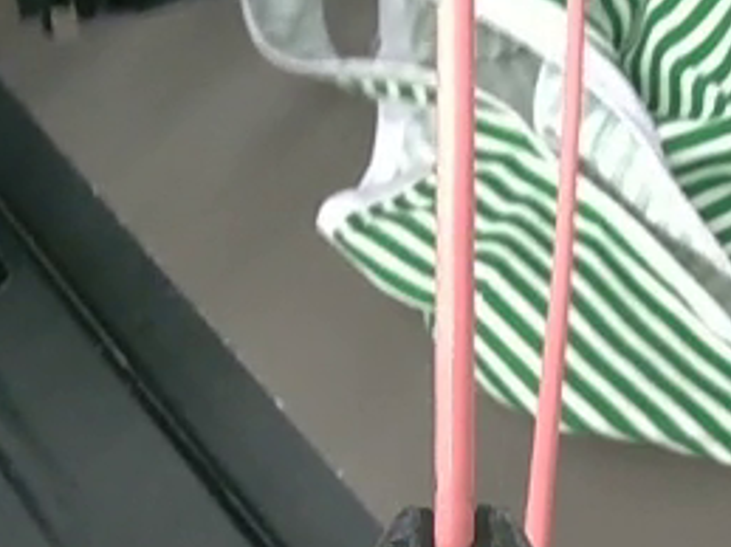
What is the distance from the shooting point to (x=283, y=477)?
421 mm

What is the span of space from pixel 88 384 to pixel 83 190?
0.306ft

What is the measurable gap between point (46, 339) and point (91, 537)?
0.09 m

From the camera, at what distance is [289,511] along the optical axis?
416 millimetres

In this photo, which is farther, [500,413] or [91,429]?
[91,429]

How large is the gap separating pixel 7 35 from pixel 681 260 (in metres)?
0.35

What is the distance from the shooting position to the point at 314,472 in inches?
16.34

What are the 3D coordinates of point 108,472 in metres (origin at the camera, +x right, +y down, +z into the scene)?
(-0.099, 0.078, 0.437)

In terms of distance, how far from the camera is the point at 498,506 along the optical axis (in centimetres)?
38.0

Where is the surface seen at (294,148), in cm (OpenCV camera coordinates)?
(-2.8, -5.0, 46.1)

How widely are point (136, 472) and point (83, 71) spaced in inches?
7.40

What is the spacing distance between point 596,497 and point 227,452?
15.0 centimetres

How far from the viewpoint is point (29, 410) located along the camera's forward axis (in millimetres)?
459

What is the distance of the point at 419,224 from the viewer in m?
0.39

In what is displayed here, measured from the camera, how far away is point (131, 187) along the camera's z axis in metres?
0.48

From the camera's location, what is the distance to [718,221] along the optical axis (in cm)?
33.9

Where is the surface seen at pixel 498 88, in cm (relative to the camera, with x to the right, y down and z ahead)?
(4.7, -6.4, 39.0)

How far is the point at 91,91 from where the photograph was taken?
509mm

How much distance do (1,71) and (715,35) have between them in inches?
13.10
